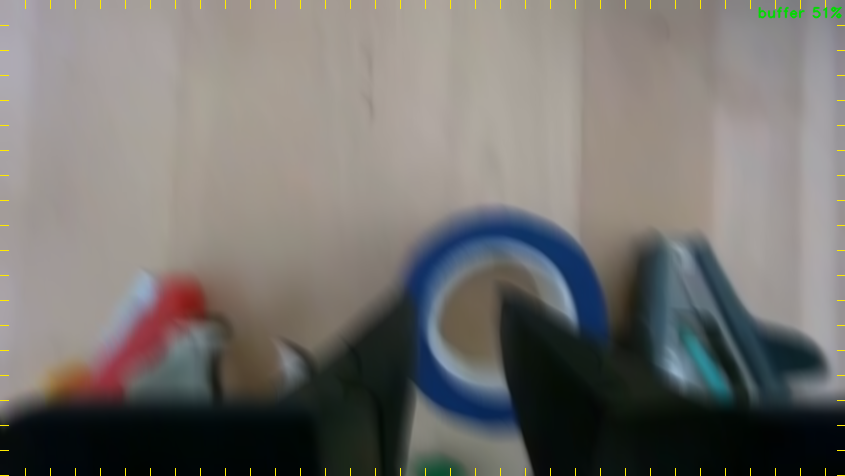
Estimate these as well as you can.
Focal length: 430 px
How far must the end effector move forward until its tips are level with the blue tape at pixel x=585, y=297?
1.6 centimeters
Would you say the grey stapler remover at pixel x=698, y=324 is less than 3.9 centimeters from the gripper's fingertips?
no
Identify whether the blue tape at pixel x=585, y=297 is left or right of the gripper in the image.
right
